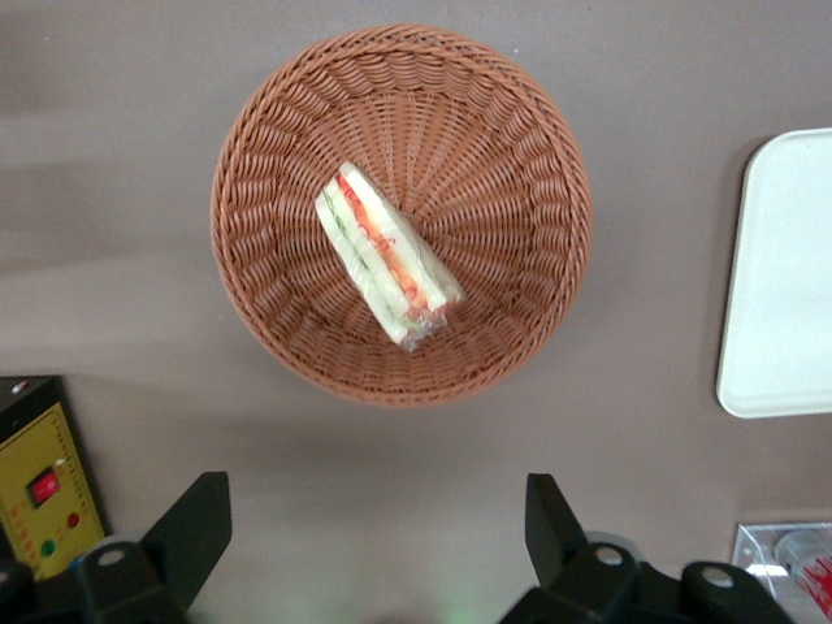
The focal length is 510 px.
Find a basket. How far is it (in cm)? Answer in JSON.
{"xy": [520, 155], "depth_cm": 40.1}
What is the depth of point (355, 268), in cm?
36.0
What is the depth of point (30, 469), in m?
0.448
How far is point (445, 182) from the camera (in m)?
0.407
